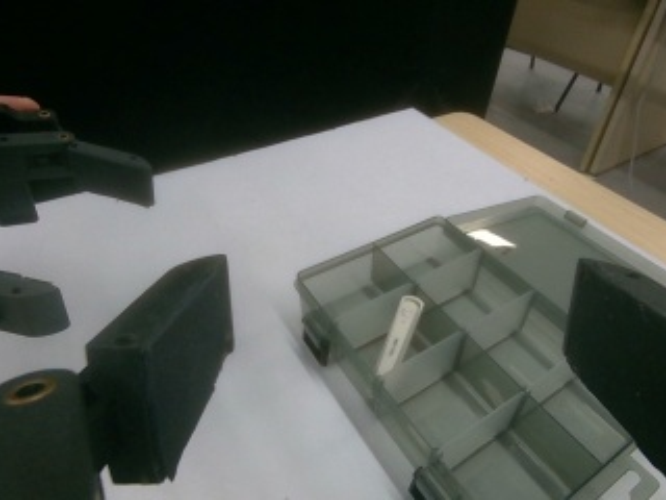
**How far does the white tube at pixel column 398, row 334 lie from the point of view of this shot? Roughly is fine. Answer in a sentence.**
It's roughly 0.28 m from the lens.

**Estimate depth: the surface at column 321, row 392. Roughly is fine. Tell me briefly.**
Maybe 0.28 m.

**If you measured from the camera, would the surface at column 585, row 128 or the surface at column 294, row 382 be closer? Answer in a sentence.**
That's the surface at column 294, row 382.

